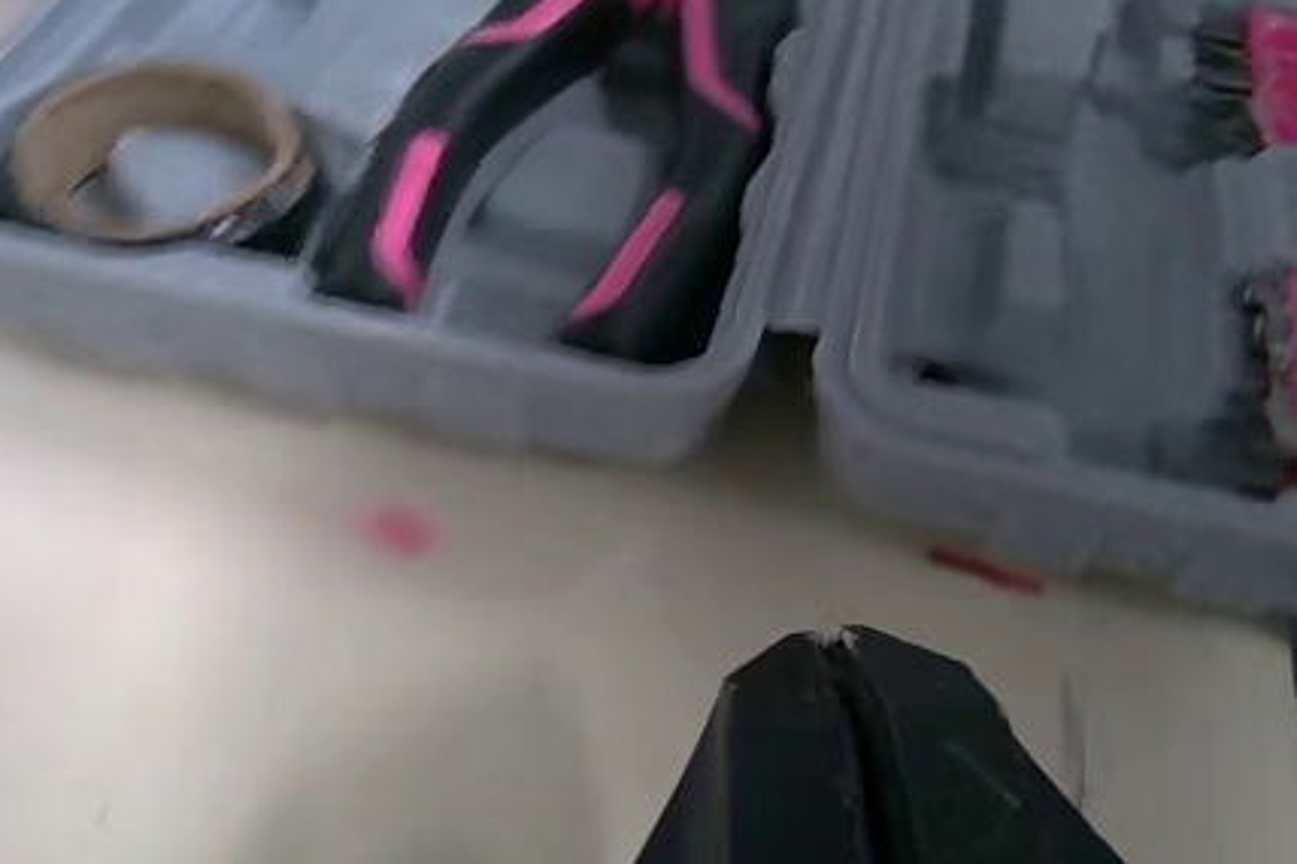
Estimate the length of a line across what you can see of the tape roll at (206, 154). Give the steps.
Real span ~ 4.2 cm
Opposite edges: (11, 151), (314, 157)
Apparent span = sqrt((314 - 11)**2 + (157 - 151)**2) = 303 px
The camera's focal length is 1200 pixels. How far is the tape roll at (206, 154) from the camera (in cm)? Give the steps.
Depth = focal length * real span / apparent span = 1200 * 4.2 / 303 = 16.6 cm
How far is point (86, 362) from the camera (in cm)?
16.1
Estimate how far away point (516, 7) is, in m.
0.20
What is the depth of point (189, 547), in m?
0.15
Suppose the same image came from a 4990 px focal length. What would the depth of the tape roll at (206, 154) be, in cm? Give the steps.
Depth = focal length * real span / apparent span = 4990 * 4.2 / 303 = 69.2 cm
